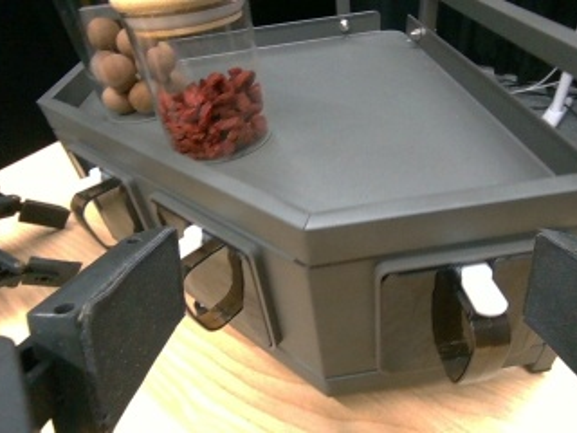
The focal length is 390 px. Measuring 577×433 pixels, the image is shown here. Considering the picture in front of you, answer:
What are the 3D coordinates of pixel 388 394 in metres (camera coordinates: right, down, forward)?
(0.063, 0.111, 0.240)

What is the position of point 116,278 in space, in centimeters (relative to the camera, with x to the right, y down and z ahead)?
(-3.0, 1.1, 7.1)

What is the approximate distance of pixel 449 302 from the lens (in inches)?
6.53

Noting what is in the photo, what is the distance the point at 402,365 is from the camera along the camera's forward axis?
198mm

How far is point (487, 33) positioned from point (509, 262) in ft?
6.759

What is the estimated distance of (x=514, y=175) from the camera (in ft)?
0.597

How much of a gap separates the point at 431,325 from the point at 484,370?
2.8cm

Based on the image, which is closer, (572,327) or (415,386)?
(572,327)

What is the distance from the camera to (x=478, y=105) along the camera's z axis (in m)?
0.240

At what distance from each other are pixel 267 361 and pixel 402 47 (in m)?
0.282

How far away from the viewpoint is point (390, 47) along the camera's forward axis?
13.45 inches

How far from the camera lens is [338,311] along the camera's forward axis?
175 millimetres

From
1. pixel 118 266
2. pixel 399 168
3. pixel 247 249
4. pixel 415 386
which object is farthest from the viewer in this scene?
pixel 415 386

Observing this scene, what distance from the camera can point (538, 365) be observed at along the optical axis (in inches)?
8.72

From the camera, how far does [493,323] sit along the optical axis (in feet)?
0.488

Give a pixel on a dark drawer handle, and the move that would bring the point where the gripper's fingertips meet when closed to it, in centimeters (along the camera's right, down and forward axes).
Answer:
(467, 320), offset (5.5, 3.3, 4.1)

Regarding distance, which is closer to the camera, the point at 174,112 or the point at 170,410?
the point at 174,112
